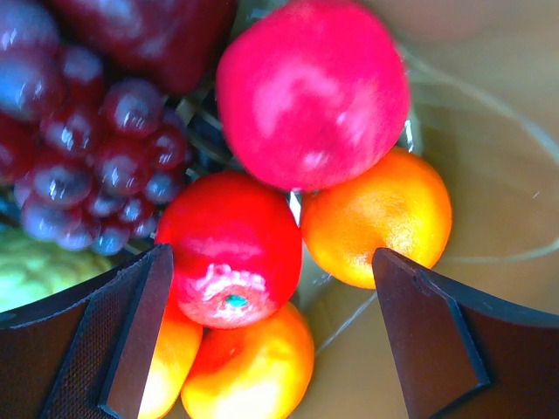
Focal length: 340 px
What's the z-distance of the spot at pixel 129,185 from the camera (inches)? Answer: approximately 4.9 in
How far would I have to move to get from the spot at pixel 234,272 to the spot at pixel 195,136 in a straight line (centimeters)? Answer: approximately 8.6 cm
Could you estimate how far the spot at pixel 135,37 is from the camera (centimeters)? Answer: approximately 11.6 cm
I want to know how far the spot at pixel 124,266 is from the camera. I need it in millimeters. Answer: approximately 113 mm
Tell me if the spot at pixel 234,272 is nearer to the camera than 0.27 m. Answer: yes
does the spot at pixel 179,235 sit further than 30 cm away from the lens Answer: no
